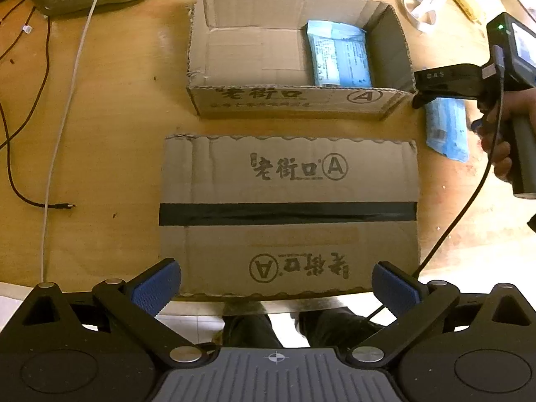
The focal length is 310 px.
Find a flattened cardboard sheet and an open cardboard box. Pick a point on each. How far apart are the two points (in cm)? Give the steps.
Flattened cardboard sheet: at (291, 214), depth: about 23.6 cm
Open cardboard box: at (299, 48), depth: about 34.2 cm
Difference in the image plane: about 19.0 cm
Depth difference = 34.2 - 23.6 = 10.6 cm
Straight-line distance = sqrt(difference in the image plane^2 + depth difference^2) = sqrt(19.0^2 + 10.6^2) = 21.8 cm
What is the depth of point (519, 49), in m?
0.207
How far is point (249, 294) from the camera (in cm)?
22.4
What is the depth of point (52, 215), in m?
0.286
